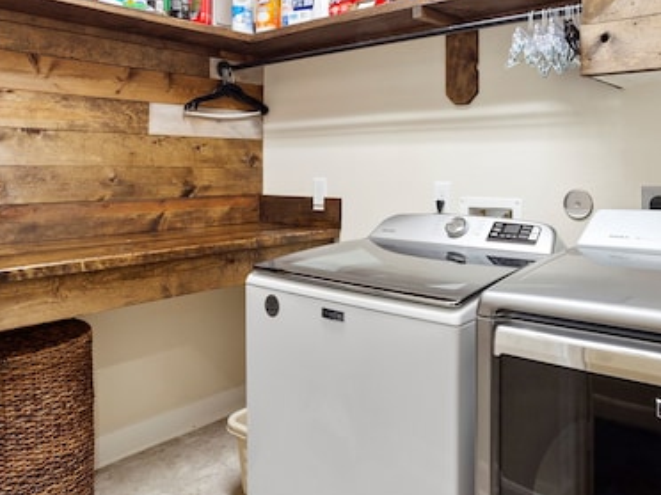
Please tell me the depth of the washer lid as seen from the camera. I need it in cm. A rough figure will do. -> 183
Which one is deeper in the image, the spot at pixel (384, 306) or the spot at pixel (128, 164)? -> spot at pixel (128, 164)
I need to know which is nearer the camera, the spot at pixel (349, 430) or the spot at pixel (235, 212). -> spot at pixel (349, 430)
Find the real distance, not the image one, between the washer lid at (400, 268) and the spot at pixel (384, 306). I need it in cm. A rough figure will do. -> 20
